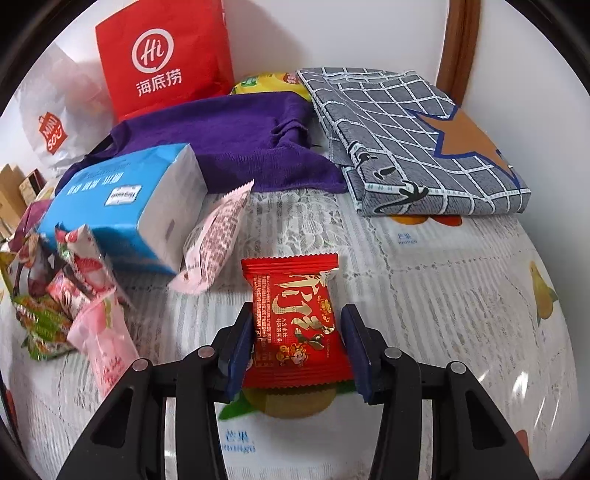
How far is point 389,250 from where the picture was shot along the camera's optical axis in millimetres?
151

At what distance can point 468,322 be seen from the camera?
4.54 inches

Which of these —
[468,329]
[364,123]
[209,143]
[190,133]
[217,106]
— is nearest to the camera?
[468,329]

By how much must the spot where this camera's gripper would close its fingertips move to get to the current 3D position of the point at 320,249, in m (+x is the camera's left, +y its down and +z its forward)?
(-0.013, -0.037, 0.022)

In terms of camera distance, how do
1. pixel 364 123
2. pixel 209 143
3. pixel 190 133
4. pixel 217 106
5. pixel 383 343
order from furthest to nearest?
pixel 217 106
pixel 190 133
pixel 209 143
pixel 364 123
pixel 383 343

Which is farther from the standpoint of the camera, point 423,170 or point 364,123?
point 364,123

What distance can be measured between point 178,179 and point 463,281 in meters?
0.213

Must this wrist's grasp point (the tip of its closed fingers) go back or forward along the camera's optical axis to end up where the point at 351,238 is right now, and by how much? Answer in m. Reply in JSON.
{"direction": "forward", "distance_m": 0.028}

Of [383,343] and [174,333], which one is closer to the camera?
[383,343]

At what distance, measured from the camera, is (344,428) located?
3.30 inches

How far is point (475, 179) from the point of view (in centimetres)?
18.2

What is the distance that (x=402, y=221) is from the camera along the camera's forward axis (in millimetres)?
168

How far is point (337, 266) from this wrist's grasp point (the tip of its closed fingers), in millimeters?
35

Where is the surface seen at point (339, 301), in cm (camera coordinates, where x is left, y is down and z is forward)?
(-2.3, 2.9, 13.0)

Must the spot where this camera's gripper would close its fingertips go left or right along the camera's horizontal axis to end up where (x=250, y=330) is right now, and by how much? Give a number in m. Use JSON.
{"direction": "left", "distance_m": 0.022}

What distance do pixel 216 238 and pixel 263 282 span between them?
36mm

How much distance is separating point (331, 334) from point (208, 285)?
0.209 feet

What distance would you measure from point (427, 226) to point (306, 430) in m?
0.167

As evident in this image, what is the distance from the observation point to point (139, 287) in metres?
0.131

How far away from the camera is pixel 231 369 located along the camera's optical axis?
0.066 metres

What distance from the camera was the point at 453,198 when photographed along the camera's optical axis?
0.501 feet

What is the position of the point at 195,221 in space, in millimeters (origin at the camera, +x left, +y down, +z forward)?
(81, -23, 163)

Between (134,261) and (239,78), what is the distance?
0.419 m

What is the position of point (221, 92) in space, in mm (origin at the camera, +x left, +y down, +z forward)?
(126, -255, 286)

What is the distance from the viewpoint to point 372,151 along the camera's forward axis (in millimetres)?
159

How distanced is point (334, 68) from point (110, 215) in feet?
1.345

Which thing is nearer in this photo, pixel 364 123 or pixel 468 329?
pixel 468 329
